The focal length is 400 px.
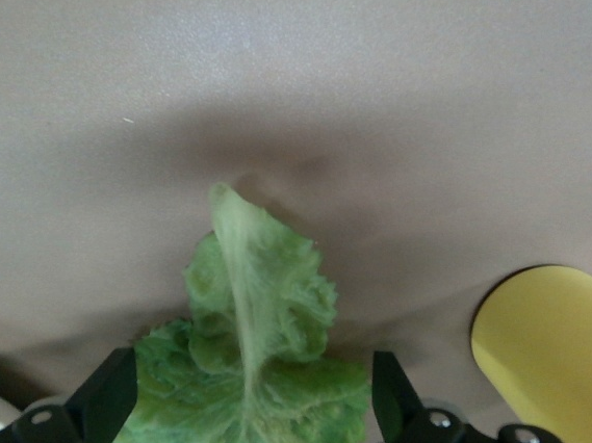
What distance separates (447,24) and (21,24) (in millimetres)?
155

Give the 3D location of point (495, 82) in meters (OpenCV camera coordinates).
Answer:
(0.077, -0.054, 0.155)

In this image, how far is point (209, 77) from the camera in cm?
14.8

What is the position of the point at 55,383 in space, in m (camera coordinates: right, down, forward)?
(-0.108, 0.073, 0.178)

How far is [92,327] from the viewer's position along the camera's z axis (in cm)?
17.2

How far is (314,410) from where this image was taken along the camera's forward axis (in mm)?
185

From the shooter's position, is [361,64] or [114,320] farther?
[114,320]

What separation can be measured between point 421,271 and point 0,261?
0.18 meters

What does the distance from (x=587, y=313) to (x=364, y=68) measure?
0.394 feet

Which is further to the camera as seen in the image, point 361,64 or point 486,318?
point 486,318

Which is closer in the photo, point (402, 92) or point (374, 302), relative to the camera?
point (402, 92)

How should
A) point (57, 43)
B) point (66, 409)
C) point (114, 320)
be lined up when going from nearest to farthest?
point (66, 409), point (57, 43), point (114, 320)

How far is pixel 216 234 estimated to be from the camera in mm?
154

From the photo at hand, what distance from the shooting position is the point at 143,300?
0.17 meters

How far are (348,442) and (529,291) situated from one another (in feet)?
0.35

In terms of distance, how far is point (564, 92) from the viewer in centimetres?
15.8

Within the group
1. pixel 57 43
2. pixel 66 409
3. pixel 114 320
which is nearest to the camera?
pixel 66 409

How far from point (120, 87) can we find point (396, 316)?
0.15 m

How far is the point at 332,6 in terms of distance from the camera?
0.474ft

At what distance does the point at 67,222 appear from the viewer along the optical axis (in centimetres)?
15.9

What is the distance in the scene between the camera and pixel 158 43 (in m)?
0.14

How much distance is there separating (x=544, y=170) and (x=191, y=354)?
0.16 meters

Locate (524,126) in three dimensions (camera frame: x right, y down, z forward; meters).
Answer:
(0.091, -0.038, 0.161)
